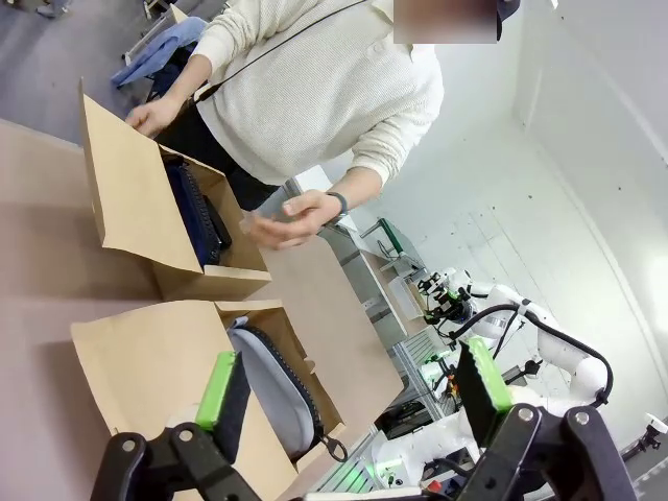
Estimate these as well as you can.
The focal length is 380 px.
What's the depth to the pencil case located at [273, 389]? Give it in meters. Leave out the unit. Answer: 0.51
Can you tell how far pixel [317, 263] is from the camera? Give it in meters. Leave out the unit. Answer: 1.16
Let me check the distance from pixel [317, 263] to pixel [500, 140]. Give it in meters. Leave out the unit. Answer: 2.96
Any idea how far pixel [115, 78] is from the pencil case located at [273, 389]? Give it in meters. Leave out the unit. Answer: 2.40
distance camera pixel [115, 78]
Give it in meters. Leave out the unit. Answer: 1.99
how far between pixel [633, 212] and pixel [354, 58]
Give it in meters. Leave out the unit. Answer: 2.95
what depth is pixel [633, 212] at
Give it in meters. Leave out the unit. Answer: 2.42
